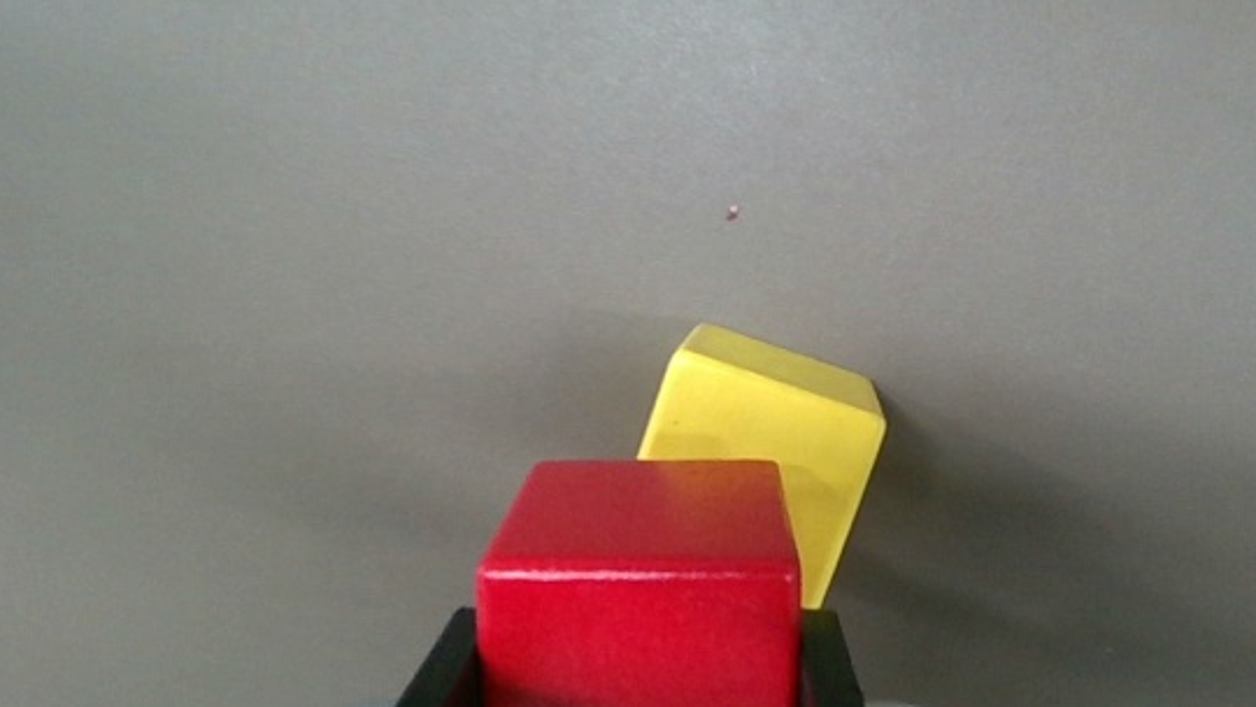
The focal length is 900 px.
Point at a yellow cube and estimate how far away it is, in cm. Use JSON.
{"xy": [743, 398], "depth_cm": 20.2}
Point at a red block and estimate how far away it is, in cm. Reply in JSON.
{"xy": [638, 584], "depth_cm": 13.4}
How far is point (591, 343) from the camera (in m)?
0.250
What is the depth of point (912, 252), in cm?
23.8
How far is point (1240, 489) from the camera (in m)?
0.236
